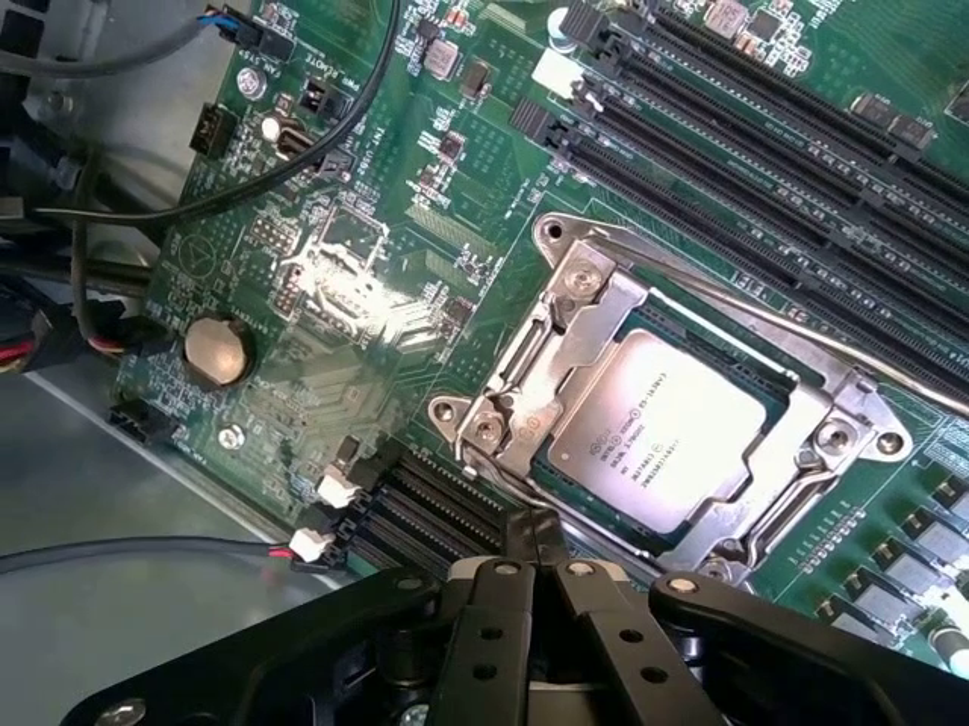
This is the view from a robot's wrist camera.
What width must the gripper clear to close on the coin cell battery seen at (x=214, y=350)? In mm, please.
~21 mm.
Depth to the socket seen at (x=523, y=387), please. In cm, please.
~15.2 cm.
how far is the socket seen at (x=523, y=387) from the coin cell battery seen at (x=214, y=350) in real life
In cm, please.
~9.1 cm.
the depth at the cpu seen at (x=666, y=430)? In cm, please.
~14.4 cm.
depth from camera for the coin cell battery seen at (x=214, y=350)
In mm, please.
~171 mm.
